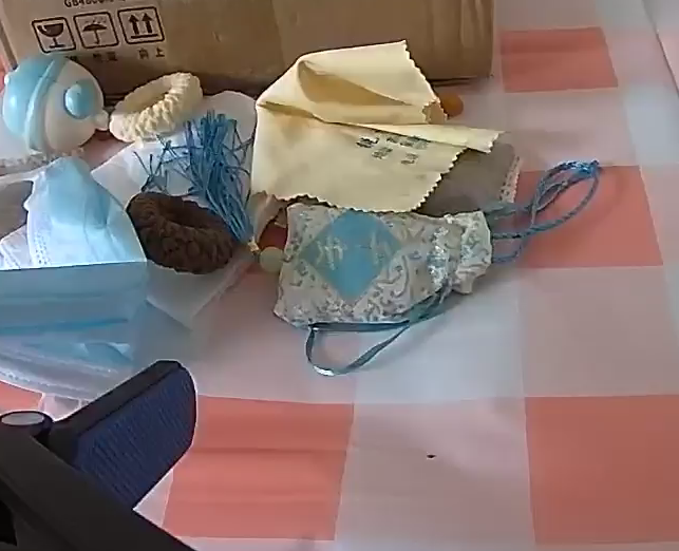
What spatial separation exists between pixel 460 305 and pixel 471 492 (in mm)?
73

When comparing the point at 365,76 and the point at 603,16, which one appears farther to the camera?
the point at 603,16

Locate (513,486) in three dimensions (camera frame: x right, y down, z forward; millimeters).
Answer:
(50, 63, 223)

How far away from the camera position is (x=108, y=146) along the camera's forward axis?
35.7 cm

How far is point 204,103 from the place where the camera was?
352mm

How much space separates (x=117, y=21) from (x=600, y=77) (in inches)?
9.02

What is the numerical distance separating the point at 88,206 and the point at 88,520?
0.677 feet

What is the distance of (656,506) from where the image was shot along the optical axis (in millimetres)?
209

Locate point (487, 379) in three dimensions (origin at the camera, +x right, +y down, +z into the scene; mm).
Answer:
(47, 34, 252)

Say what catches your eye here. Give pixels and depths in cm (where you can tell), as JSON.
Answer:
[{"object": "pink-and-white checked tabletop", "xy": [584, 482], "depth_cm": 22.0}, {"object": "dark brown knitted ring", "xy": [183, 229]}, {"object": "blue tassel", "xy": [209, 155], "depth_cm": 33.1}]

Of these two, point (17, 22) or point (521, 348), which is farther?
point (17, 22)

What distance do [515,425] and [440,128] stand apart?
131 mm

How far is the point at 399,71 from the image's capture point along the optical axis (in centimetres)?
28.6

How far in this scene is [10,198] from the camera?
31.3cm

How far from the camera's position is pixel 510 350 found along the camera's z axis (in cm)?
25.8

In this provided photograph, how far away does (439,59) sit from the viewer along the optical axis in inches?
13.48

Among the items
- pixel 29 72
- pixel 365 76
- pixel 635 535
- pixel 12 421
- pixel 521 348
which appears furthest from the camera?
pixel 29 72

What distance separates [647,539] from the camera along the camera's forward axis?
0.200m
